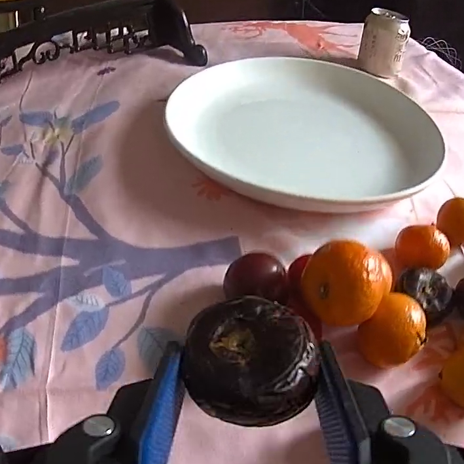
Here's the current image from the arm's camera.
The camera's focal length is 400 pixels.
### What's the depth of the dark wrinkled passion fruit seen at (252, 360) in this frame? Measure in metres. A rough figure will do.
0.10 m

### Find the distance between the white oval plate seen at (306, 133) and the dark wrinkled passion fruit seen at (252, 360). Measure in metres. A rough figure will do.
0.31 m

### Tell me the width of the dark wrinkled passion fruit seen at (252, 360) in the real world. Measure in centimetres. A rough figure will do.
4 cm

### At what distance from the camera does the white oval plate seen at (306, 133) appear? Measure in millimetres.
369 mm

